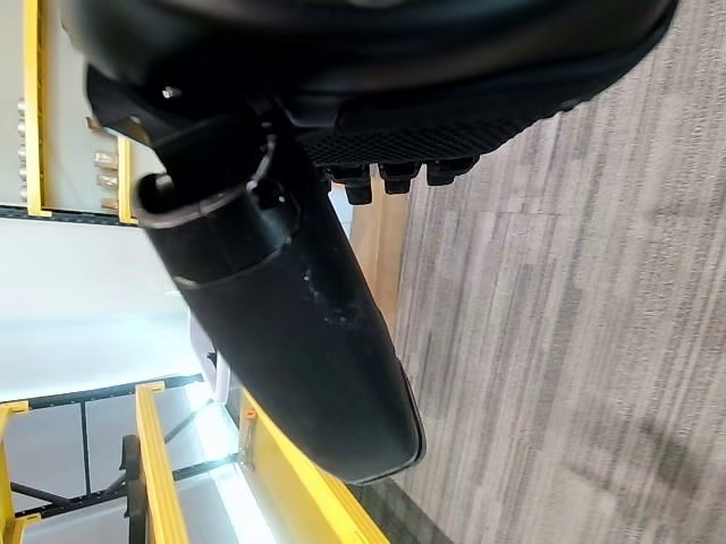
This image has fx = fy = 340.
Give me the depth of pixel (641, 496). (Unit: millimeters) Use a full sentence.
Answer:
Relative to the camera, pixel (641, 496) sits at a depth of 505 mm.
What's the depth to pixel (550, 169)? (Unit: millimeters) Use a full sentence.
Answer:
In camera coordinates, pixel (550, 169) has a depth of 621 mm.
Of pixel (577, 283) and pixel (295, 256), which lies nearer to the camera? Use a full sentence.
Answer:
For pixel (577, 283) versus pixel (295, 256), closer to the camera is pixel (295, 256).
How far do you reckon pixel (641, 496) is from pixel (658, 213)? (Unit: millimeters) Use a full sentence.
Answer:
Pixel (641, 496) and pixel (658, 213) sit about 420 mm from each other.
